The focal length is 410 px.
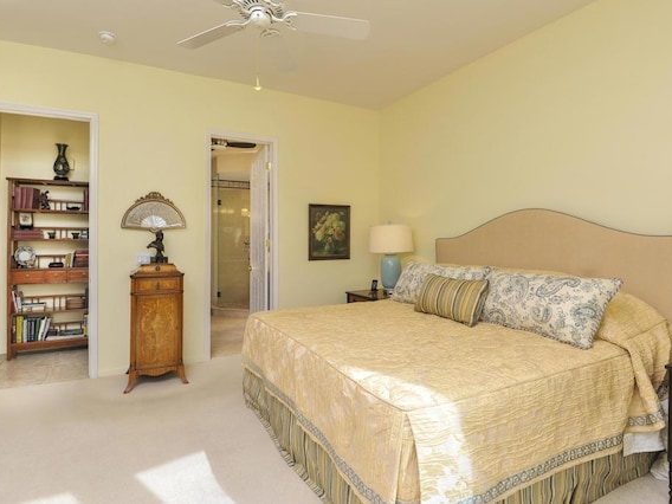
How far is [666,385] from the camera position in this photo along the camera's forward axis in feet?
6.90

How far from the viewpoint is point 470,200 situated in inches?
145

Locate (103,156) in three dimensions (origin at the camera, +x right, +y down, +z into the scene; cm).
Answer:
(-210, -86, 366)

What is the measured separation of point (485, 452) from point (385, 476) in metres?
0.36

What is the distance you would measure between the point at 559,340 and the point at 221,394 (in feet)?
8.03

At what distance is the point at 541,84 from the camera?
3.06 m

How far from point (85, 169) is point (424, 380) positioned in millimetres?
4741

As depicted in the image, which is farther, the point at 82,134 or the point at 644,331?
the point at 82,134

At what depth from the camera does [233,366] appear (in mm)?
3978

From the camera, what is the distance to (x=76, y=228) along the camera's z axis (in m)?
4.63

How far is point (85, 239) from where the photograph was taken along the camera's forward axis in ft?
14.9

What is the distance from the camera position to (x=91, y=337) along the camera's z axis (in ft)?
12.0

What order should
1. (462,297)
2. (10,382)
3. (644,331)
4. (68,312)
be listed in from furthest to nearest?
(68,312)
(10,382)
(462,297)
(644,331)

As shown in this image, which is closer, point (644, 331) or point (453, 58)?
point (644, 331)

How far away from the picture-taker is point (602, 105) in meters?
2.68

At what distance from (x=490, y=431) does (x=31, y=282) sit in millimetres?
4673

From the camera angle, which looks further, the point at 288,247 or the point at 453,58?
the point at 288,247

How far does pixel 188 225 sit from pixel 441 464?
134 inches

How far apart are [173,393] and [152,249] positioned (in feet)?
4.58

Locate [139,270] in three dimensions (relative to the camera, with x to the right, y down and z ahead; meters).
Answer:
(-1.67, 0.15, 3.44)

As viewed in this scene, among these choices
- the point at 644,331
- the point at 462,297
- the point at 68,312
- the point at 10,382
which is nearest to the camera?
the point at 644,331

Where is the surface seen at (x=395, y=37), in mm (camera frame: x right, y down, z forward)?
(467, -1680, 3176)

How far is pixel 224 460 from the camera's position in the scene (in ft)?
7.41
